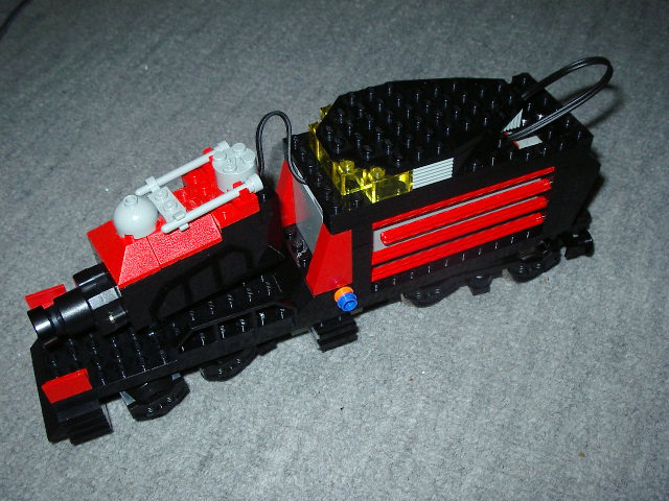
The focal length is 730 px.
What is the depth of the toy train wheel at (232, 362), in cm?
29.7
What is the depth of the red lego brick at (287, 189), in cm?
30.2
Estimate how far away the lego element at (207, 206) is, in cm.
26.0
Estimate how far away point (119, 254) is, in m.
0.256
